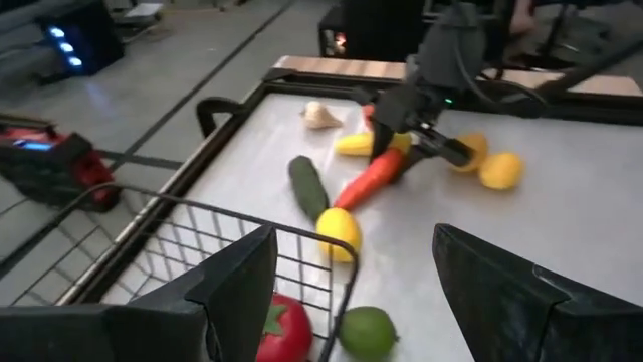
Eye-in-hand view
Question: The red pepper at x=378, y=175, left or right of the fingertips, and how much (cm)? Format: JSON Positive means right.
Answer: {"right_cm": 6.1}

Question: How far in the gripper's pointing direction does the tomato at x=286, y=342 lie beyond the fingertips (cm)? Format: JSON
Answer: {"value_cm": 10.9}

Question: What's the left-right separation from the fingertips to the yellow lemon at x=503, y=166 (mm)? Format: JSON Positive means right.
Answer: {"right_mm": 222}

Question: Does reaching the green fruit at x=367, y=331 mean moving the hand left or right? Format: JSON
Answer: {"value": "right"}

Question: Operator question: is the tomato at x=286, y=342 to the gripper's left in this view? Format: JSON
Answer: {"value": true}

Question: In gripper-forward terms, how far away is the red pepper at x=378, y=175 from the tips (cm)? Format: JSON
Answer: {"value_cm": 32.5}

